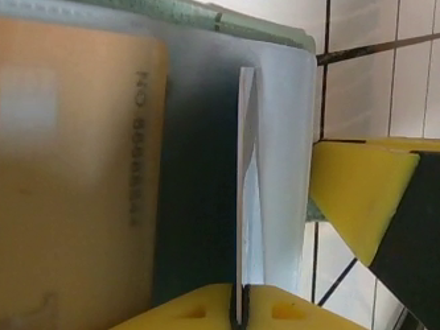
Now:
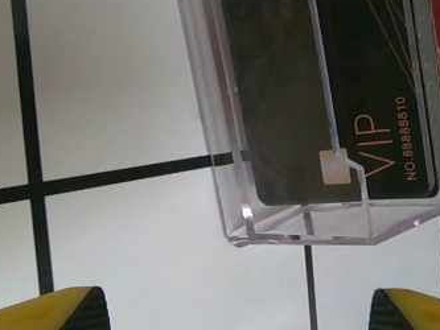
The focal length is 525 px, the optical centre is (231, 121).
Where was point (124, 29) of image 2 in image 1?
out of view
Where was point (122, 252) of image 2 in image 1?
out of view
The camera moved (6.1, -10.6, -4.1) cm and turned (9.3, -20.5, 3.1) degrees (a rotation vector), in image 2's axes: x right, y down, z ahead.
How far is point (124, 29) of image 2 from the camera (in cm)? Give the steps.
Same point in image 1: out of view, so can't triangulate
Estimated depth ≈ 15.3 cm
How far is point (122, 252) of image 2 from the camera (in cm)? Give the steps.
Same point in image 1: out of view, so can't triangulate
Estimated depth ≈ 15.1 cm
